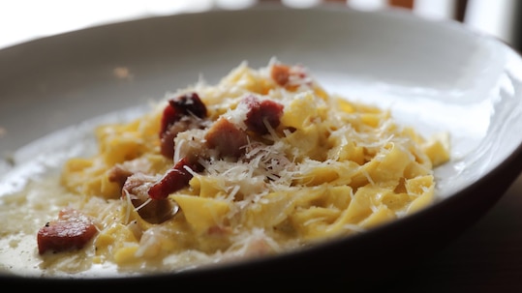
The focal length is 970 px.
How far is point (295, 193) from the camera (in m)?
0.291
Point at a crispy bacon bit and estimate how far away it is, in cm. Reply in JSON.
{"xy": [180, 119], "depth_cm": 32.5}
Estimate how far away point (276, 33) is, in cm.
41.0
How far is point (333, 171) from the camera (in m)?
0.303
